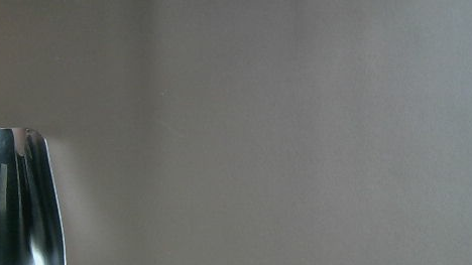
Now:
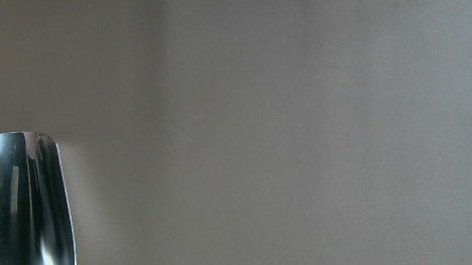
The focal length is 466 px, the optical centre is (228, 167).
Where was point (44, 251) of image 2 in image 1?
[34, 248]
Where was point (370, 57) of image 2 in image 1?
[362, 50]
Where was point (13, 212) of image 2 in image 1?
[2, 209]
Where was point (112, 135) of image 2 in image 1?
[102, 130]
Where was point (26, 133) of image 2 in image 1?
[15, 129]
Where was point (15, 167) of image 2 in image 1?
[4, 165]
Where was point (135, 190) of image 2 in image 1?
[126, 186]
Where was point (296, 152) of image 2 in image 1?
[287, 146]
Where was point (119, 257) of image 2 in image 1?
[110, 254]
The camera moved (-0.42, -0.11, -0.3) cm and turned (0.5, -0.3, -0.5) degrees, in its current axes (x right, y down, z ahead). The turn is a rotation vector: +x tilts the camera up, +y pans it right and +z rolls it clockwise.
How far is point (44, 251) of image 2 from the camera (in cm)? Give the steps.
In image 1: (34, 248)
Lens distortion: small
With the camera's turn undone = (34, 248) rotated by (-0.5, 0.3, 0.5) degrees = (36, 250)
Shift in x = 36 − 44 = -8 px, too small to triangulate
Depth ≈ 30.7 cm
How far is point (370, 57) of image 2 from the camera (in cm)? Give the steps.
In image 1: (362, 50)
Lens distortion: small
With the camera's turn undone = (362, 50) rotated by (-0.5, 0.3, 0.5) degrees = (365, 55)
Shift in x = 365 − 370 = -5 px, too small to triangulate
Depth ≈ 33.8 cm
